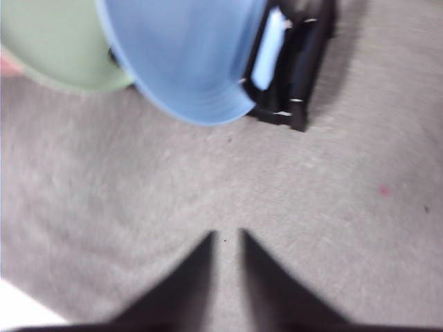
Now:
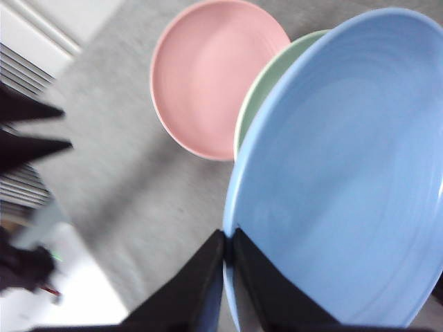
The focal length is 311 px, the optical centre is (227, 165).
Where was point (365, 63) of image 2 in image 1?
out of view
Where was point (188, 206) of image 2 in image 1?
[18, 139]
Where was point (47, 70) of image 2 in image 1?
out of view
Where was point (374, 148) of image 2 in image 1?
out of view
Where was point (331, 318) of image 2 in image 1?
on the gripper
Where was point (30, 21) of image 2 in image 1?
out of view
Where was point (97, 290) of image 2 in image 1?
out of view
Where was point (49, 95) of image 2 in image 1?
out of view
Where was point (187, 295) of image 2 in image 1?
on the gripper
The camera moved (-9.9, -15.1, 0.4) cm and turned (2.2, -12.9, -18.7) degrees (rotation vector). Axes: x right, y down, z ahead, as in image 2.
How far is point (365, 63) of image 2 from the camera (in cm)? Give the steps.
Match in image 1: out of view, so can't triangulate
Depth ~ 15.2 cm
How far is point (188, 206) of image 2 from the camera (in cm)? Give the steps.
Match in image 1: (18, 139)
Lens distortion: small
Corrected for the turn = (18, 139) rotated by (-2.2, 12.9, 18.7) degrees = (122, 105)
Shift in y = 105 - 206 = -101 px
Pixels from centre = 105 - 165 = -60 px
Depth = (focal length * move down - pixels from centre * move ahead) / shift = (311 * (-15.1) - (-60) * 0.4) / (-101) = (-4696.1 - (-24)) / (-101) = -4672.1 / (-101) = 46.3 cm
